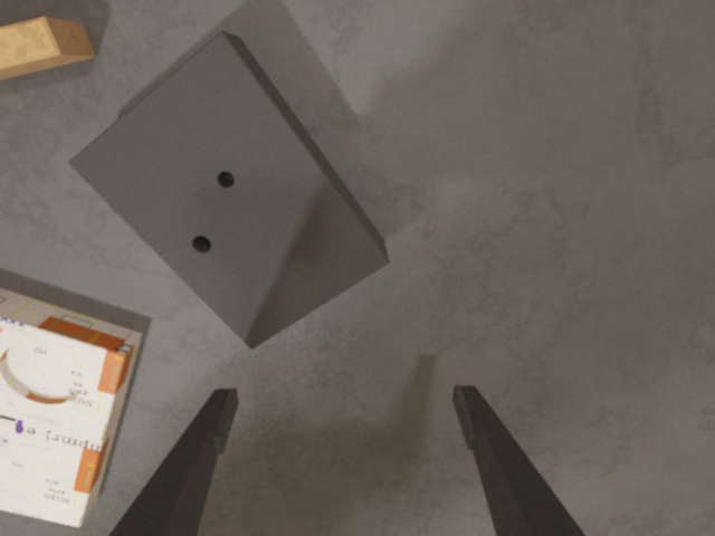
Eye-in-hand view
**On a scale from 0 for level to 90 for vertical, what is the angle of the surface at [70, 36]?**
90°

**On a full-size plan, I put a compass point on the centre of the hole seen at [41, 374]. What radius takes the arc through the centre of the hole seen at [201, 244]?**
9 centimeters

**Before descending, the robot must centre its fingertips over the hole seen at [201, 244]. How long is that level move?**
7 centimeters

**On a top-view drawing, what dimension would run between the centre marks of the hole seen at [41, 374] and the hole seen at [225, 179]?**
11 centimeters

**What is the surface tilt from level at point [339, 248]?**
0°

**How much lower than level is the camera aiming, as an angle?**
65°

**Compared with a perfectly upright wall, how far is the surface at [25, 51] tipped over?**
90°

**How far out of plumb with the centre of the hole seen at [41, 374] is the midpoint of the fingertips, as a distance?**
12 centimeters

